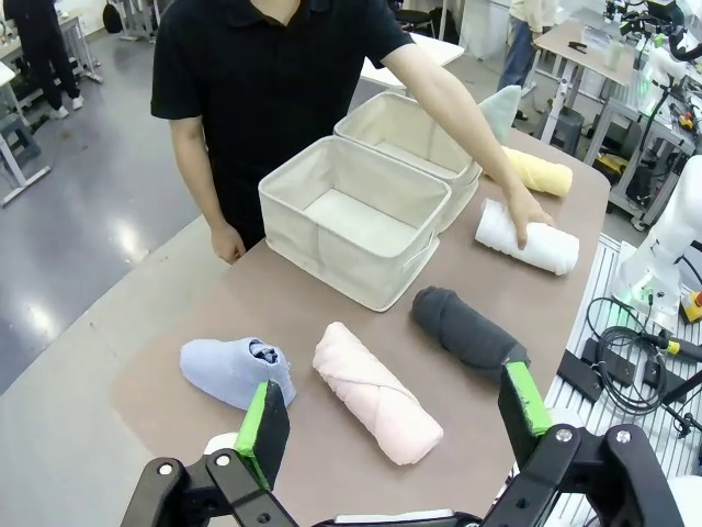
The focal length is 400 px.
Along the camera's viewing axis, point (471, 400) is 23 inches out.
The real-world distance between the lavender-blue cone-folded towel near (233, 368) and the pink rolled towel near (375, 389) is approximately 7 inches.
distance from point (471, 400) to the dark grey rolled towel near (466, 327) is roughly 5 inches
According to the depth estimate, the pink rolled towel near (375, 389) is 20 inches from the camera.
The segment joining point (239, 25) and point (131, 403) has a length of 25 inches.
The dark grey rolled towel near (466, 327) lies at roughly 23 inches from the camera.
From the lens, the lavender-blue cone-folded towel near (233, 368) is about 19 inches away.
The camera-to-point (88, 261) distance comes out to 71 inches.
